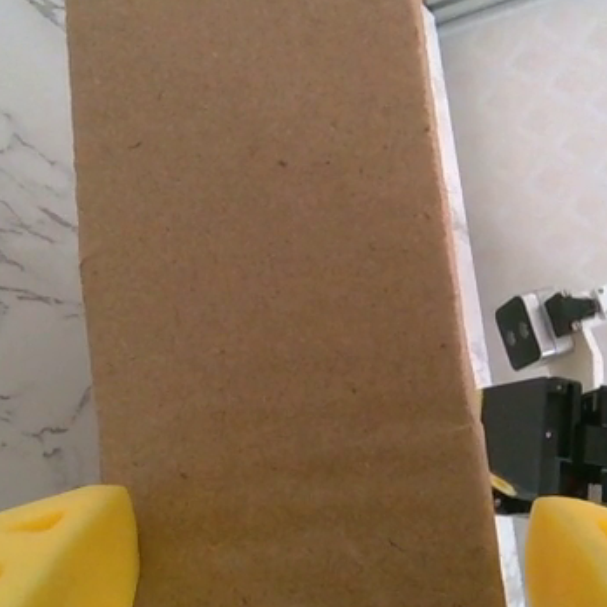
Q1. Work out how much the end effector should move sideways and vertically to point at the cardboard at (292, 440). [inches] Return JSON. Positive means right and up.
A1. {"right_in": -0.2, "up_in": 0.6}

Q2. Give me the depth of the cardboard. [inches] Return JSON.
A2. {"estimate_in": 3.5}

